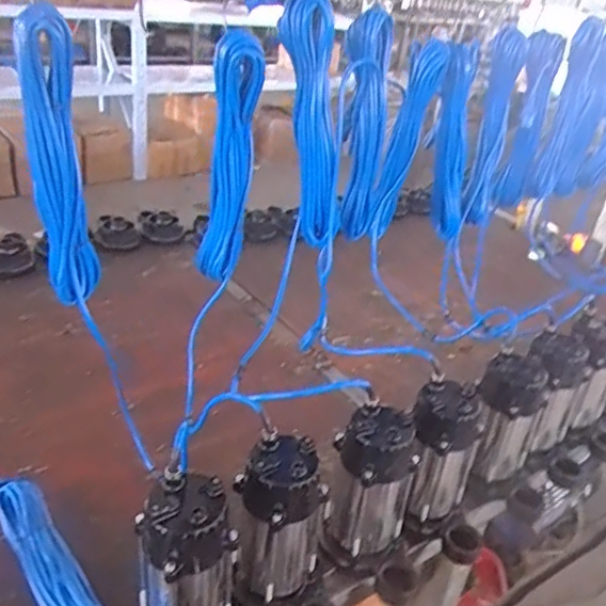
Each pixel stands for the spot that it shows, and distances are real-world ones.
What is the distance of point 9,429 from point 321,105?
0.720m

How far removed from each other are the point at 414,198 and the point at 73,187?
1.464 metres

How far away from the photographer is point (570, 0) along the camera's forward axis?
3.968 feet

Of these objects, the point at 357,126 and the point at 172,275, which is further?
the point at 172,275

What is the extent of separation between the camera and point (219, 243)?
0.924 metres

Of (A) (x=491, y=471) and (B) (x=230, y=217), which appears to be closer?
(B) (x=230, y=217)

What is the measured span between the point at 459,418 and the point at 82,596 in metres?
0.527

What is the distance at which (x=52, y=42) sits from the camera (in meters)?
0.646

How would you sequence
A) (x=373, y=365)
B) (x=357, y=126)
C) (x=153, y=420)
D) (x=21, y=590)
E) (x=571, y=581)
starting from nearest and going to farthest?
(x=21, y=590)
(x=357, y=126)
(x=153, y=420)
(x=373, y=365)
(x=571, y=581)

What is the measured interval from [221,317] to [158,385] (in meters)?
0.231

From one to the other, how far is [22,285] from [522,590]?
1.449m

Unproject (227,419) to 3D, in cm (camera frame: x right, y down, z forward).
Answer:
(-13.3, 20.7, 111.3)

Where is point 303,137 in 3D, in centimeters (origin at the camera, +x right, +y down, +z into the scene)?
(0.1, -24.1, 90.9)

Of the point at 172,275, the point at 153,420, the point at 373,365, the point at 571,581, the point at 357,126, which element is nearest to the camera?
the point at 357,126

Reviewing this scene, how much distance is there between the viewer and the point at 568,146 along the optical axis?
52.16 inches

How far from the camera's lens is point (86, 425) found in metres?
1.070

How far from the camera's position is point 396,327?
1642 mm

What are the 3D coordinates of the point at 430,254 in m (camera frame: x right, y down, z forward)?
(0.352, -0.134, 1.731)

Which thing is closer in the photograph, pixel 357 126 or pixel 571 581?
pixel 357 126

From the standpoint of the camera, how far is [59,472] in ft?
3.208

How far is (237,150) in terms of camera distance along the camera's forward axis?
85.7cm

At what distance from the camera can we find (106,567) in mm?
898

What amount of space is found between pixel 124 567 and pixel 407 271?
103.7 centimetres
